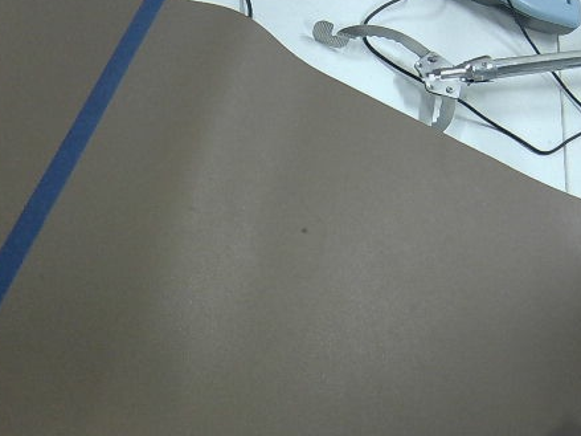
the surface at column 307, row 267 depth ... 310 millimetres
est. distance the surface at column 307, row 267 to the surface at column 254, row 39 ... 149 millimetres
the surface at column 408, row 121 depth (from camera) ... 395 millimetres
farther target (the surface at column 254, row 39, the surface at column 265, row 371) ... the surface at column 254, row 39
